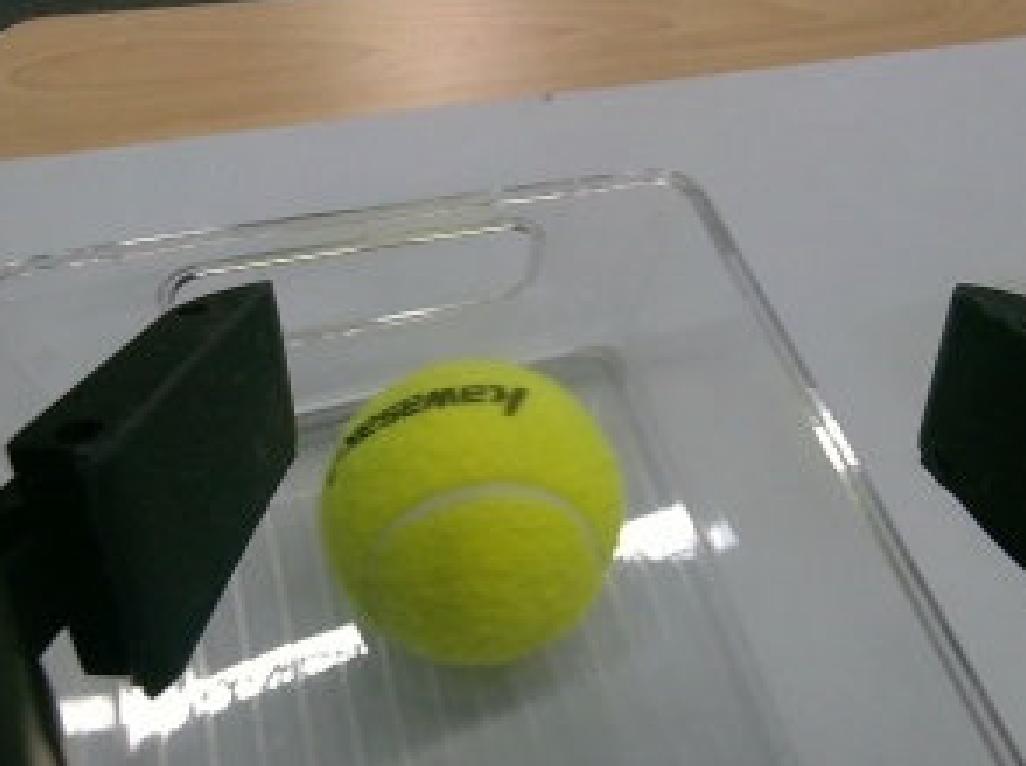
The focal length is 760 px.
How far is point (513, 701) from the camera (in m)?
0.185
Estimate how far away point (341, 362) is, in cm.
22.0
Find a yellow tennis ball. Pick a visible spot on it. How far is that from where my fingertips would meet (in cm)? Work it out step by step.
Where the fingertips would meet: at (593, 355), depth ≈ 10.8 cm
Yellow tennis ball: at (467, 508), depth ≈ 14.4 cm
Forward = object depth - fingertip depth = 14.4 - 10.8 = 3.6 cm
Right of the fingertips ≈ -2.2 cm
Down from the fingertips ≈ 2.7 cm
Straight-line distance = √(forward² + right² + down²) = √(3.6² + (-2.2)² + 2.7²) = 5.0 cm
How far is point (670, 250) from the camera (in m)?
0.194
